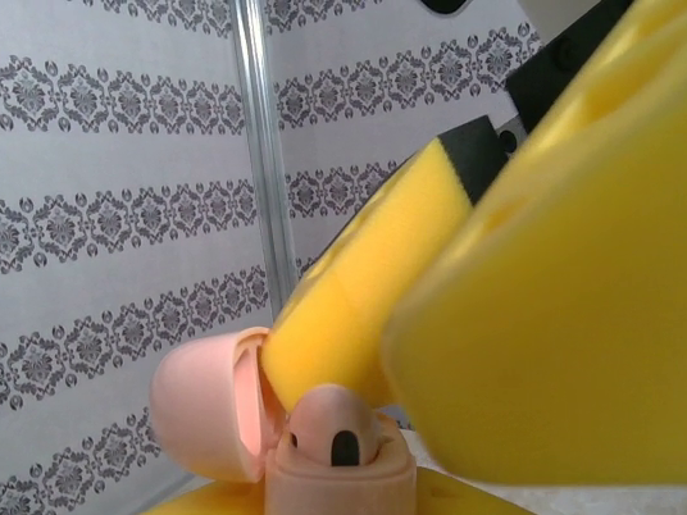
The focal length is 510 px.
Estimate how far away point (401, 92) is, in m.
0.66
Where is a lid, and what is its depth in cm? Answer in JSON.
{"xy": [218, 416], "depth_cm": 6.5}
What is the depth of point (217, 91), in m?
0.72
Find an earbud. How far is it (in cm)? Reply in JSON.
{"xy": [332, 425], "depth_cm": 6.6}
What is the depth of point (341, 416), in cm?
6.6
